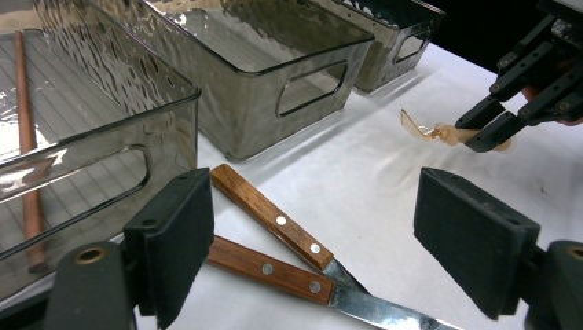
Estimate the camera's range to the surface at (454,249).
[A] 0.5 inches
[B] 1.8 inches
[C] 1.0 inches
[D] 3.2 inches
[D]

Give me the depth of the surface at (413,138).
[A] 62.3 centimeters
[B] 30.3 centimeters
[B]

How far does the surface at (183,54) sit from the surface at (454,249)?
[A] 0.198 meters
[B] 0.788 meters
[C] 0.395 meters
[A]

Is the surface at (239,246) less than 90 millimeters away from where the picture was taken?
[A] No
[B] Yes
[A]

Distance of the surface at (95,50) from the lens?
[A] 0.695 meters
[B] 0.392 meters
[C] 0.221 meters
[C]

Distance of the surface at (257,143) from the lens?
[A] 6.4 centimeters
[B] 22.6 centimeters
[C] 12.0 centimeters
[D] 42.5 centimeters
[B]

